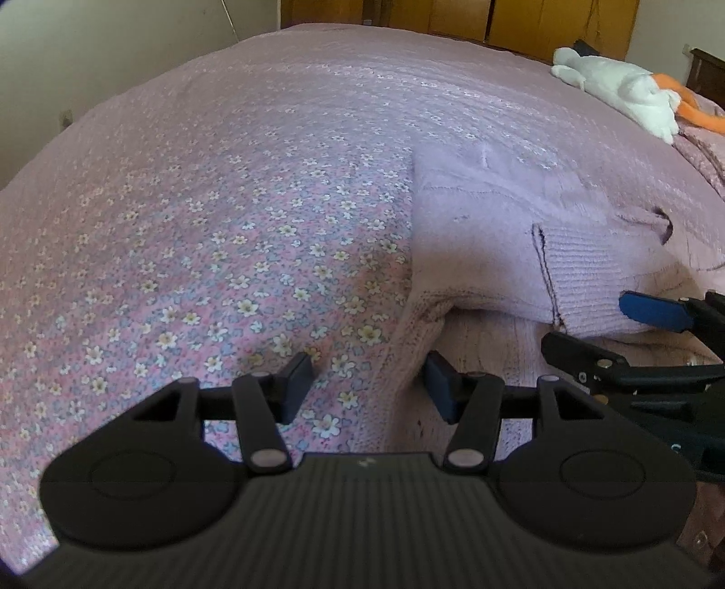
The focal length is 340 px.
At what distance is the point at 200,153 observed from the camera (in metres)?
0.261

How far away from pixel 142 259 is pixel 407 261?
0.165 metres

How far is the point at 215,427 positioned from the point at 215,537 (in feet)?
0.316

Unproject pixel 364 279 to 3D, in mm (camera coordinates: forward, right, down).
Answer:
(182, -2, -3)

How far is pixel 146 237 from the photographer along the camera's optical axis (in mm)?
189

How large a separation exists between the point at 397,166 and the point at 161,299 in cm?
20.1

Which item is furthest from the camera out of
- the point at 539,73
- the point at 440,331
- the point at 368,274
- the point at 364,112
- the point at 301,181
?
the point at 539,73

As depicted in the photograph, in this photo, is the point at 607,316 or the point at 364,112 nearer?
the point at 607,316

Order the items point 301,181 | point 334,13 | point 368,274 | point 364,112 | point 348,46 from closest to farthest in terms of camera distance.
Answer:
1. point 368,274
2. point 301,181
3. point 364,112
4. point 348,46
5. point 334,13

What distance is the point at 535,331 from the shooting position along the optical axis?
0.165 metres

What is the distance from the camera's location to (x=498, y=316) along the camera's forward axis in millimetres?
170

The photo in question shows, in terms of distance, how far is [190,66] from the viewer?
0.502 metres

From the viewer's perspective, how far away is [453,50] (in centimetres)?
74.6

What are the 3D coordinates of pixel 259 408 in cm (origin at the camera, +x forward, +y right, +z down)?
(8.0, -2.8, 3.2)

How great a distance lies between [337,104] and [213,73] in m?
0.292

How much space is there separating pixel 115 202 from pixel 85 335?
131 millimetres

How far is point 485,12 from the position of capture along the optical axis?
5.612 ft

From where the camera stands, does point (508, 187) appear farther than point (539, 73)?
No

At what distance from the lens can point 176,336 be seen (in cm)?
14.7

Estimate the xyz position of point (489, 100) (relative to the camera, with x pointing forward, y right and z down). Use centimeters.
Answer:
(43.5, 18.5, -28.4)

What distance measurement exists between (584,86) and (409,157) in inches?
38.01

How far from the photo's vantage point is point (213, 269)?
17.7cm

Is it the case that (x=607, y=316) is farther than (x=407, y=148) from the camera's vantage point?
No
